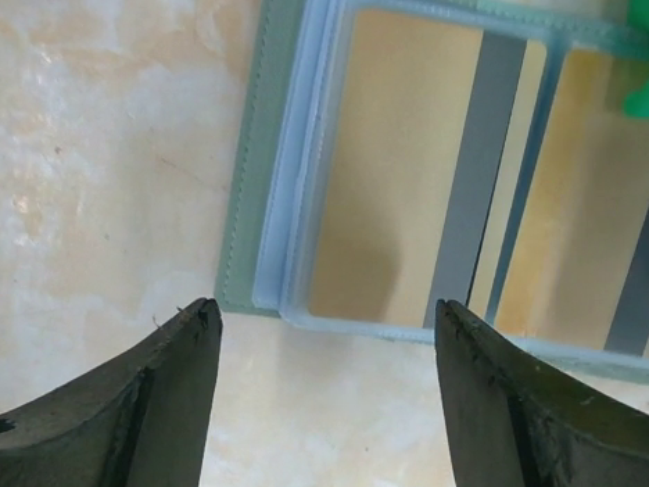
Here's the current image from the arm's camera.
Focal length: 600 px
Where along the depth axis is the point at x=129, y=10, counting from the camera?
The camera is 165 millimetres from the point at x=129, y=10.
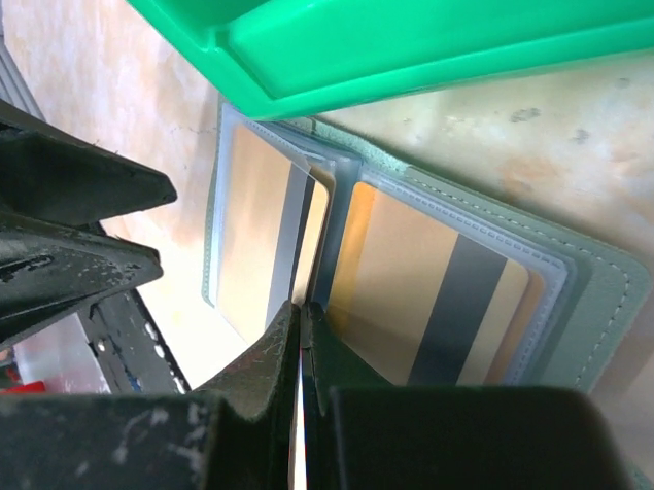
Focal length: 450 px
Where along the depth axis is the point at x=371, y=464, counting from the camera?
The camera is 31 millimetres from the point at x=371, y=464.
